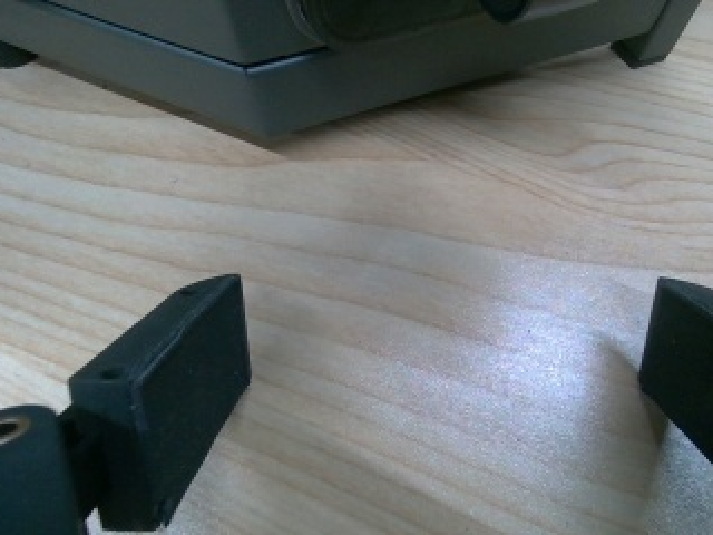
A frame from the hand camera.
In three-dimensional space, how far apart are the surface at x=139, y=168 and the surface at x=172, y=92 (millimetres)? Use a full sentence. Measured in 3D, the distance from the surface at x=139, y=168 to the surface at x=172, y=92 is 17 mm.
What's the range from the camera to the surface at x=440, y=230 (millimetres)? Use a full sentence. From the lens, the surface at x=440, y=230 is about 86 mm away.
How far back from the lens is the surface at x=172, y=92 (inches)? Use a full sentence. The surface at x=172, y=92 is at a depth of 3.5 in.
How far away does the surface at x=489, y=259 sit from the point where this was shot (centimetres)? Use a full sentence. In camera coordinates, the surface at x=489, y=259 has a depth of 8.2 cm.
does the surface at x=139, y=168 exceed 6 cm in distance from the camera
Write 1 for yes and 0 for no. 1
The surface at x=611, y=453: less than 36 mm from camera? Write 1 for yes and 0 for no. 0
